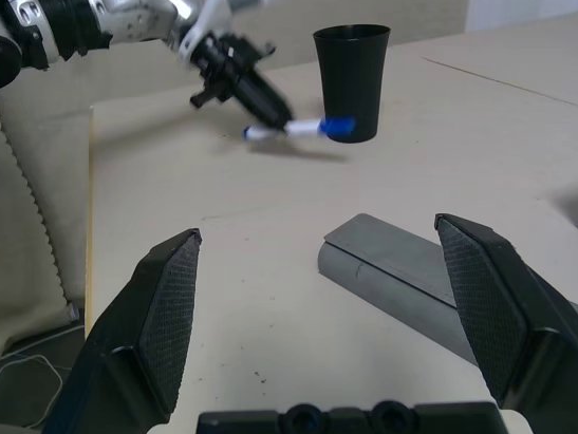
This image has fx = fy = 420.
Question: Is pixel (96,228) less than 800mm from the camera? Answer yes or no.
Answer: yes

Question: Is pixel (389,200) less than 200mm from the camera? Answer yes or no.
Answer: no

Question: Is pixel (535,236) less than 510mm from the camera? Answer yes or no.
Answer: yes

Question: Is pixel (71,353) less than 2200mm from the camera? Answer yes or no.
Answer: yes

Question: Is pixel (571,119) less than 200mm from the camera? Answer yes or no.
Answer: no

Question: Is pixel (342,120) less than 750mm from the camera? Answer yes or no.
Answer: yes

